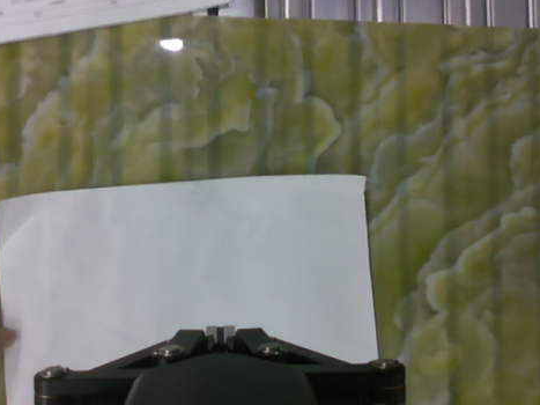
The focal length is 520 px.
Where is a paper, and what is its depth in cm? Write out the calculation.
Location: (139, 262)
Edges: (1, 301), (369, 269)
Size in pixels = sqrt((369 - 1)^2 + (301 - 269)^2) = 369 px
Physical size: about 29.7 cm
Distance = focal length * physical size / size in pixels = 520 * 29.7 / 369 = 41.9 cm
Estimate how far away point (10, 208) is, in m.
0.413
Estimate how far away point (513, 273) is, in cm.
44.9
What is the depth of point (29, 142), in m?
0.418
